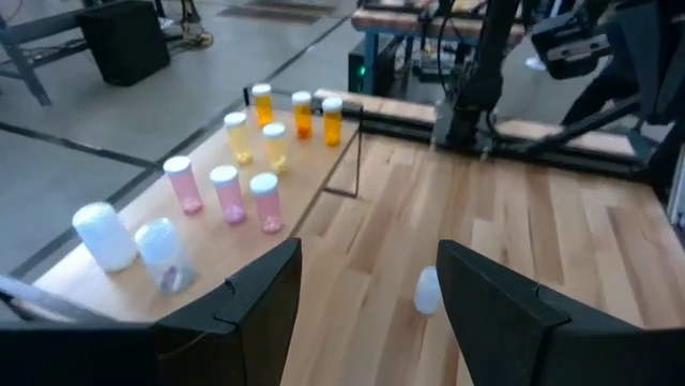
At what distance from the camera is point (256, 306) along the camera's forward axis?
0.065m

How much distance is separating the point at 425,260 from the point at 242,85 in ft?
9.384

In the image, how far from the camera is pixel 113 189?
1945 millimetres

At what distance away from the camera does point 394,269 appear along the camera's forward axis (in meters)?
0.507

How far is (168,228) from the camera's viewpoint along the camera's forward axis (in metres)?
0.286

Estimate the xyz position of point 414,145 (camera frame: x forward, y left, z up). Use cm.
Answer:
(76.3, -15.4, 11.1)

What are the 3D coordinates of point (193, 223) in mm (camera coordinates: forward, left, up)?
(373, 164, -30)

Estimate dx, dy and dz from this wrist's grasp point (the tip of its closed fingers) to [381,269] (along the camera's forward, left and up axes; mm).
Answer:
(398, -44, -89)

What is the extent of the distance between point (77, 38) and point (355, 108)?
370.3 centimetres

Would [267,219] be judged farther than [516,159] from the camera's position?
No

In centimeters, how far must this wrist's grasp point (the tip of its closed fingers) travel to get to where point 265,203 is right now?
24.3

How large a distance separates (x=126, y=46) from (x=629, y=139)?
3398 mm

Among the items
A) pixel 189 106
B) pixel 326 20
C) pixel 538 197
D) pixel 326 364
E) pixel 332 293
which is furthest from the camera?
pixel 326 20

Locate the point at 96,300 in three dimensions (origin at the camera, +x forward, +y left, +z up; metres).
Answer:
(0.301, 0.217, -0.092)

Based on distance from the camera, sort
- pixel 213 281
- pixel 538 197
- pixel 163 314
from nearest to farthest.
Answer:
pixel 163 314 → pixel 213 281 → pixel 538 197

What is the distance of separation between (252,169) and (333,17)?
4721 millimetres

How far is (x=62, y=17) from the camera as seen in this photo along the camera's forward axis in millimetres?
2833

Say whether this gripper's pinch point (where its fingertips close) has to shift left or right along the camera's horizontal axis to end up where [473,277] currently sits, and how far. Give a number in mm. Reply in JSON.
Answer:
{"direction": "right", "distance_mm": 21}

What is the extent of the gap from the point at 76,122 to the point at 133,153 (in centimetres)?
73.5

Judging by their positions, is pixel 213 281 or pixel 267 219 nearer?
pixel 213 281

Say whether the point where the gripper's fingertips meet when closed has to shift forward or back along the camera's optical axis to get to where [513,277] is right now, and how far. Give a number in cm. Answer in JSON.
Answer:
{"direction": "back", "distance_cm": 3.1}

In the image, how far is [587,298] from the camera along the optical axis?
47.0 cm

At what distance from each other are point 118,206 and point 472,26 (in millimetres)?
1970

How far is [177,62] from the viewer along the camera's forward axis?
11.064 feet

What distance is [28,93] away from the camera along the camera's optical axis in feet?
9.396

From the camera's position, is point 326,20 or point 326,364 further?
point 326,20

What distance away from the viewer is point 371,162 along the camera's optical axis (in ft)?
2.339
